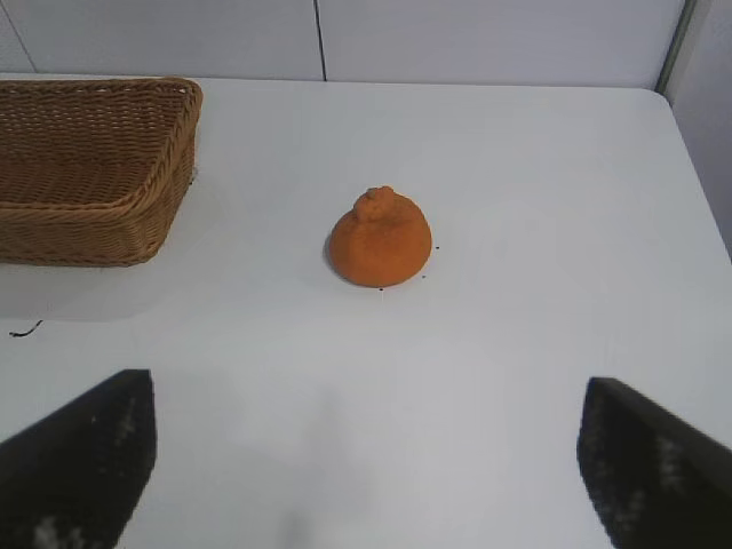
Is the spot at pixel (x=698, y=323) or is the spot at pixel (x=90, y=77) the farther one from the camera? spot at pixel (x=90, y=77)
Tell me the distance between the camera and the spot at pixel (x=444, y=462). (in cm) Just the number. 35.7
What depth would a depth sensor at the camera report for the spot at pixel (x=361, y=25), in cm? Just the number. 65.5
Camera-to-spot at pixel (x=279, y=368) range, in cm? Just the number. 40.8
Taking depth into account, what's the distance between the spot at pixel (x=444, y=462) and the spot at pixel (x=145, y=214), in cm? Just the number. 27.8
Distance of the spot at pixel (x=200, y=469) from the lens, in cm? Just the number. 35.7
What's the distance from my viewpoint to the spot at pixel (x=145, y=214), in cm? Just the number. 44.1
